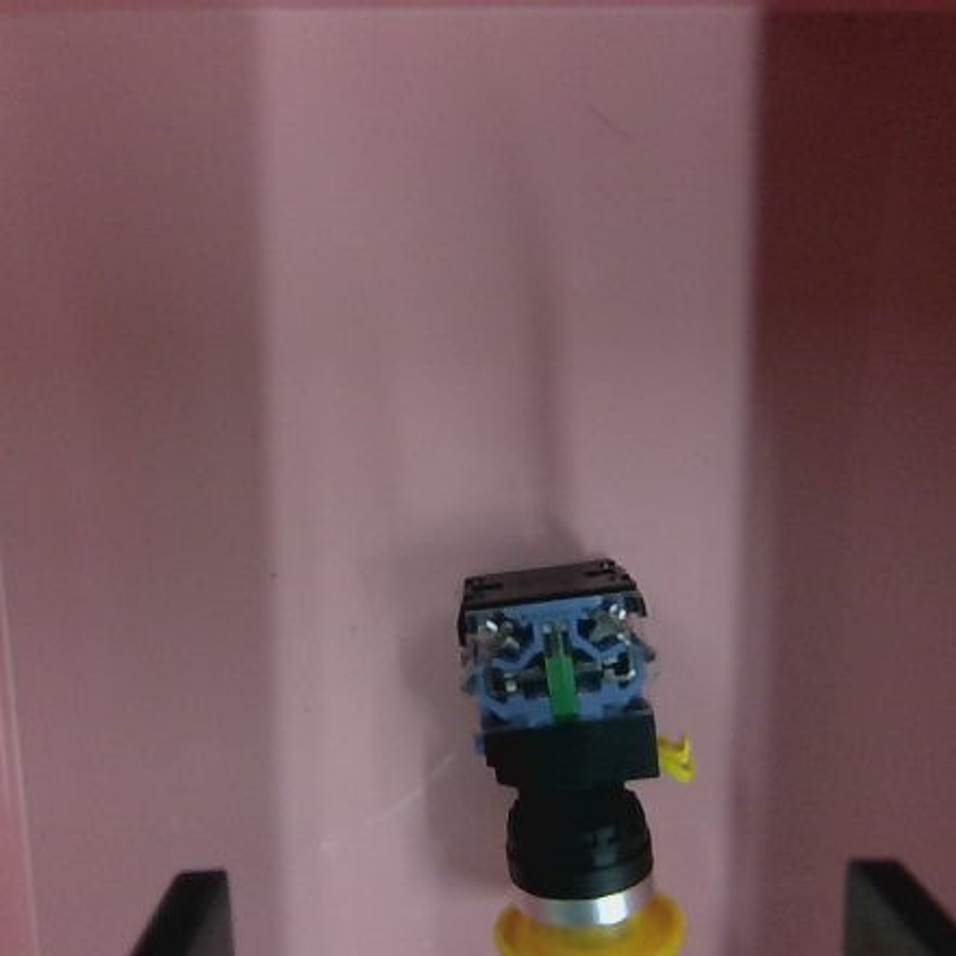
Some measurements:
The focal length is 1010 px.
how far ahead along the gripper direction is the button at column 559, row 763 1.1 in
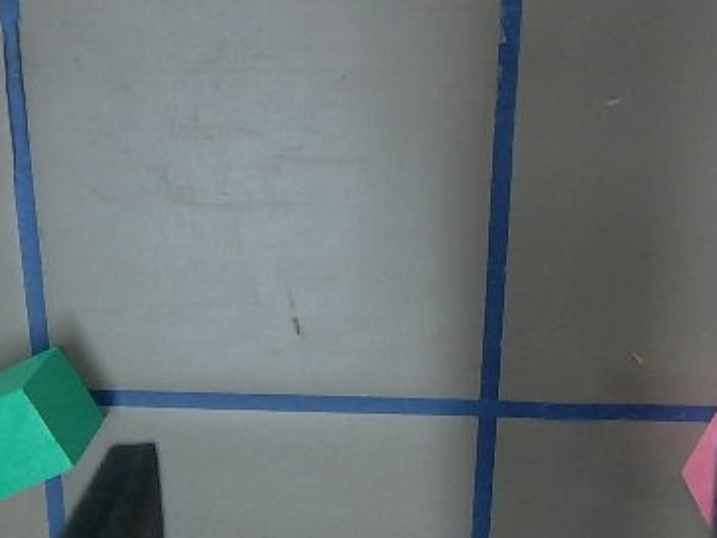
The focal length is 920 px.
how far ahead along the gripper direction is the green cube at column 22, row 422 10.4 in
